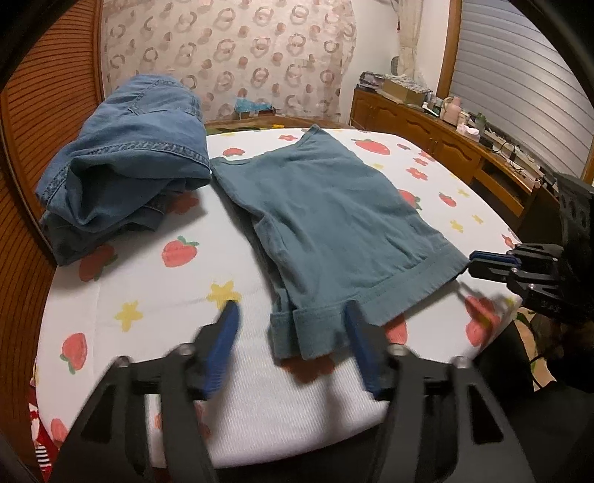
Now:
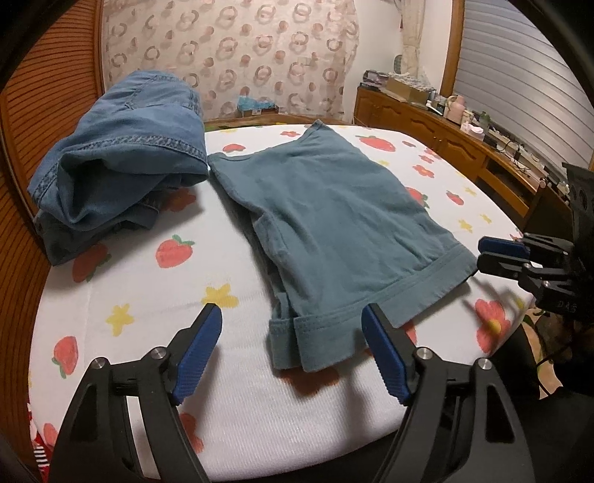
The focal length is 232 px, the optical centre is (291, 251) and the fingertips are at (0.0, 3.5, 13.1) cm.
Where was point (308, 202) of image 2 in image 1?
[305, 205]
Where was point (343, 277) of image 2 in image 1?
[337, 274]
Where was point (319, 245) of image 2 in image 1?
[315, 245]
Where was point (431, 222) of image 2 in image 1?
[422, 223]
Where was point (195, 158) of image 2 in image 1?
[198, 164]
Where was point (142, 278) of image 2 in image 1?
[148, 277]
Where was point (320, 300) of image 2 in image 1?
[316, 294]
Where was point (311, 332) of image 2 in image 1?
[308, 323]
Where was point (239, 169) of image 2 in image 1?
[240, 173]
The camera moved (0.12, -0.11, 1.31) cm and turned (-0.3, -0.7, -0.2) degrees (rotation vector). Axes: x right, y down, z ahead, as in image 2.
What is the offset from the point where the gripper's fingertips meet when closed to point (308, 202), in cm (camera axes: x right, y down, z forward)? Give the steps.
In image 1: (305, 205)
Lens distortion: small
With the camera's turn undone = (305, 205) rotated by (0.3, 0.7, 0.2) degrees = (308, 204)
Parallax in y = 204 - 202 = 2 px, too small to triangulate
Depth ~ 21.3 cm
Right of the camera = (x - centre x) * depth / focal length = (308 - 291) * 21.3 / 232 = 1.6 cm
Down from the camera = (y - centre y) * depth / focal length = (202 - 251) * 21.3 / 232 = -4.5 cm
From the fingertips = (right, down, depth) - fingertips = (1.6, -4.5, 21.3) - (0.0, 3.5, 13.1) = (1.6, -8.0, 8.2) cm
Between the fingers? no
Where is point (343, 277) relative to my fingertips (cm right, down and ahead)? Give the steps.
In image 1: (337, 274)
Lens distortion: small
With the camera's turn undone = (337, 274) rotated by (0.3, 0.7, 0.2) degrees = (340, 273)
Parallax in y = 273 - 277 = -4 px, too small to triangulate
Depth ~ 15.9 cm
Right of the camera = (x - centre x) * depth / focal length = (343 - 291) * 15.9 / 232 = 3.6 cm
Down from the camera = (y - centre y) * depth / focal length = (277 - 251) * 15.9 / 232 = 1.8 cm
From the fingertips = (right, down, depth) - fingertips = (3.6, 1.8, 15.9) - (0.0, 3.5, 13.1) = (3.6, -1.7, 2.8) cm
Between the fingers? no
